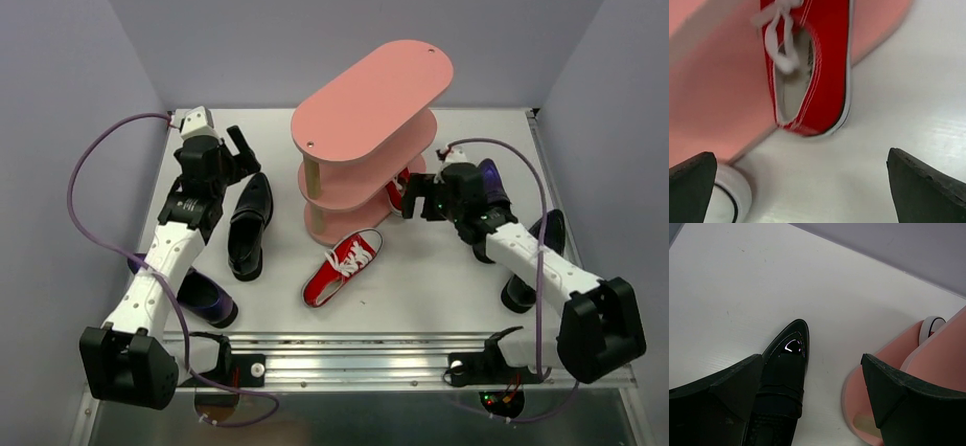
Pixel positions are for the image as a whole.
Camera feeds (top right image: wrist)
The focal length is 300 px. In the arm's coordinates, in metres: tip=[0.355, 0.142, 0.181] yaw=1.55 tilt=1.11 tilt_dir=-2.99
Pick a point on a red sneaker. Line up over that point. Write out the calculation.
Red sneaker: pixel (813, 39)
Where the gripper would land: (857, 168)
Offset right in the image ≈ -0.009 m
Offset up in the image ≈ 0.086 m
Image right, in the arm's axes = (cos(yaw), sin(yaw)) = (cos(1.55), sin(1.55)) = (0.021, 1.000)
Image up, in the arm's axes = (-sin(yaw), cos(yaw)) = (-1.000, 0.021)
Move = offset right * image right + offset up * image up = -0.009 * (0.021, 1.000) + 0.086 * (-1.000, 0.021) = (-0.086, -0.007) m
Goal = tip + move = (0.355, 0.142) + (-0.086, -0.007) = (0.269, 0.135) m
Distance to move = sqrt((-0.086)^2 + (-0.007)^2) = 0.086 m
Lined up already (within 0.02 m)? 0.086 >= 0.02, so no
